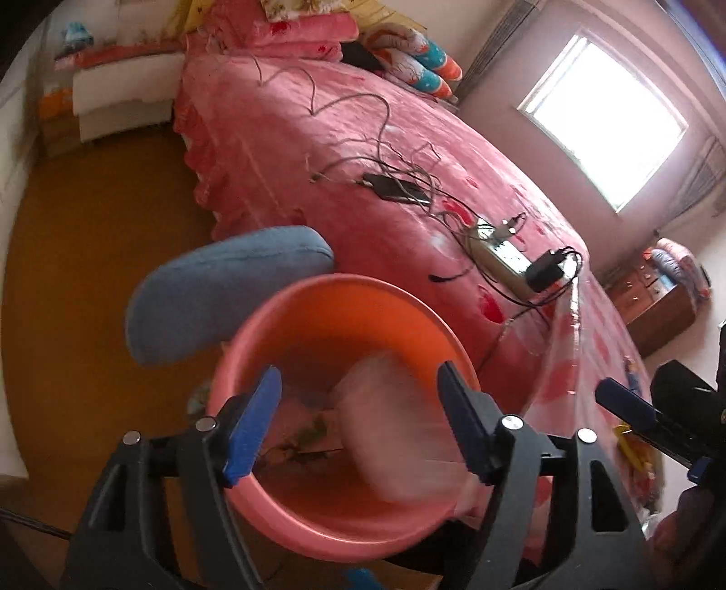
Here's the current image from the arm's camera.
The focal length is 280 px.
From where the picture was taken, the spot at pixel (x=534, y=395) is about 19.1 centimetres away.
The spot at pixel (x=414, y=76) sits 138.5 centimetres from the camera.
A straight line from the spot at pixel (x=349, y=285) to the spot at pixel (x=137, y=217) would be 90.7 centimetres long.
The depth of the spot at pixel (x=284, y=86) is 58.8 centimetres.
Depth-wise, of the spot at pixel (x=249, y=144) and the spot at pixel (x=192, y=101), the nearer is the spot at pixel (x=249, y=144).
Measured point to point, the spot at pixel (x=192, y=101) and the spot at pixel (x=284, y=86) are 35.2 centimetres apart.
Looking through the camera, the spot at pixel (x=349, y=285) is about 23.4 centimetres away.
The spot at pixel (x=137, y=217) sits 69.1 centimetres from the camera.
